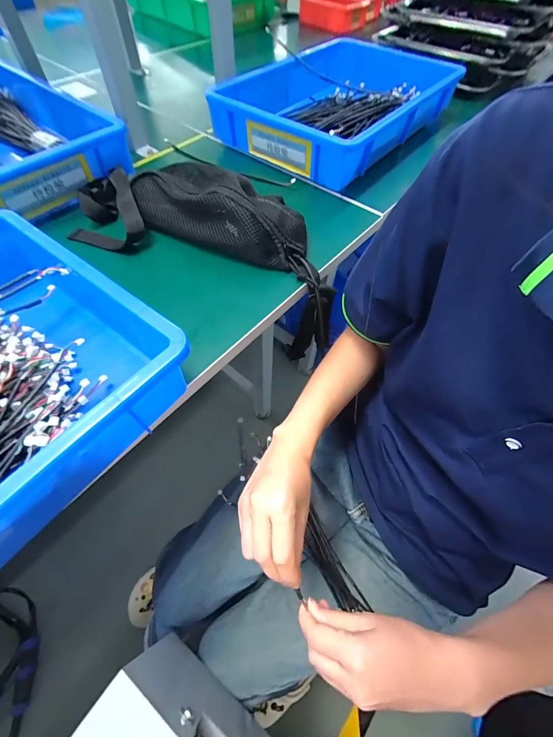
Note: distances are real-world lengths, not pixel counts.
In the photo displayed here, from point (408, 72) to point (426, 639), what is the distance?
92.2 centimetres

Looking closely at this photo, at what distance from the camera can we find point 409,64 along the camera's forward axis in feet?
2.123

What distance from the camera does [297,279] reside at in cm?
39.6

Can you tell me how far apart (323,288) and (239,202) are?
143 mm

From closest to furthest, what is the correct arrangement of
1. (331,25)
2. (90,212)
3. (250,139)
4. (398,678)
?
1. (398,678)
2. (90,212)
3. (250,139)
4. (331,25)

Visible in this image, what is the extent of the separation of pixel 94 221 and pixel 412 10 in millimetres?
895

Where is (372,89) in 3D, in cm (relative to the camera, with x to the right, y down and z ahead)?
(19.5, -56.6, 63.4)

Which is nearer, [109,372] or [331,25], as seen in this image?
[109,372]

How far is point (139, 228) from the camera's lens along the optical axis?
1.366ft

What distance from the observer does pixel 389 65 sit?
2.150 feet

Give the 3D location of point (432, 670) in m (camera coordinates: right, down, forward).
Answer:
(0.116, 0.224, 0.231)

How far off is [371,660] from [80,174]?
652mm

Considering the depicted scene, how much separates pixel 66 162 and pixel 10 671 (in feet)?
3.517

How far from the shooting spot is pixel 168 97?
2.507ft

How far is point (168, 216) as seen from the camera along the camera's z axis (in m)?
0.425

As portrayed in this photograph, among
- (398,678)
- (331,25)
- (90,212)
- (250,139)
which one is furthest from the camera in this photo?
(331,25)

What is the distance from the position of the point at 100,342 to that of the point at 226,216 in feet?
0.692

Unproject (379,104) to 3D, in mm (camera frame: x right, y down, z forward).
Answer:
(192, -493, 584)

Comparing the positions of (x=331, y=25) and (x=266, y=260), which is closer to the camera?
(x=266, y=260)

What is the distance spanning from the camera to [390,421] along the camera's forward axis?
0.366 metres

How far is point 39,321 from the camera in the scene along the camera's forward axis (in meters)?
0.348

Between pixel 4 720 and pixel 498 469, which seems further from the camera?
pixel 4 720

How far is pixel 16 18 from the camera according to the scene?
2.207 ft
